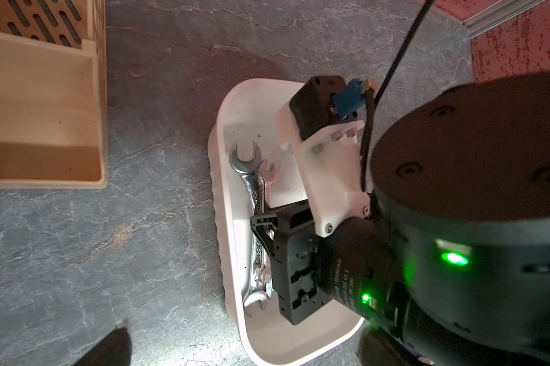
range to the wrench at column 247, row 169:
264 mm
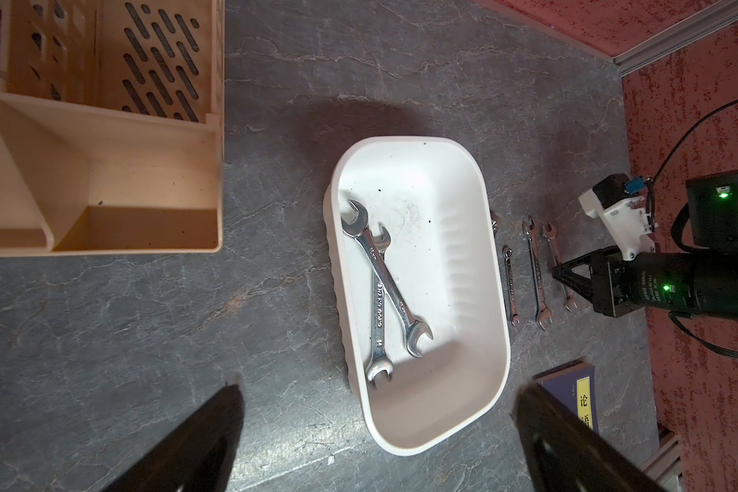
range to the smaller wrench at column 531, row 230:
415 mm
